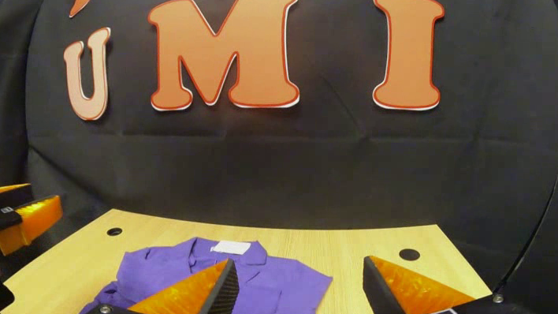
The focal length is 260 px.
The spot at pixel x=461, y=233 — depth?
64.0 centimeters
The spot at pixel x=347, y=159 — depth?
60.5 centimeters
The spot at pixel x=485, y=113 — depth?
48.6 centimeters
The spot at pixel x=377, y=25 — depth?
44.7 centimeters
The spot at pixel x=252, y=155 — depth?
63.2 centimeters
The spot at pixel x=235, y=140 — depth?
61.9 centimeters
